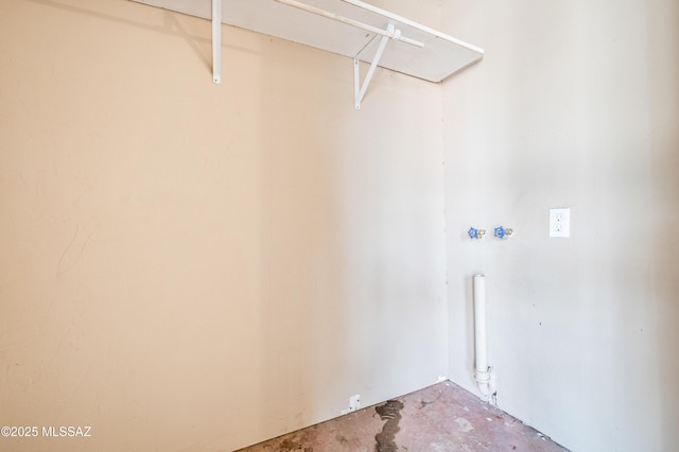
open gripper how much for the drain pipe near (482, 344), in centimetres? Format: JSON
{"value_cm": 4.6}

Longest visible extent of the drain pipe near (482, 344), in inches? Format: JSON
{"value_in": 19.8}

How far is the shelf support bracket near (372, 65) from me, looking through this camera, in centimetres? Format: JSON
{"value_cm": 123.5}

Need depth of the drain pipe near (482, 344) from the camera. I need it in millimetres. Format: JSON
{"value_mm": 1314}

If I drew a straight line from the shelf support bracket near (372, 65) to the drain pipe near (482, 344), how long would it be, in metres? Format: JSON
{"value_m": 1.156}

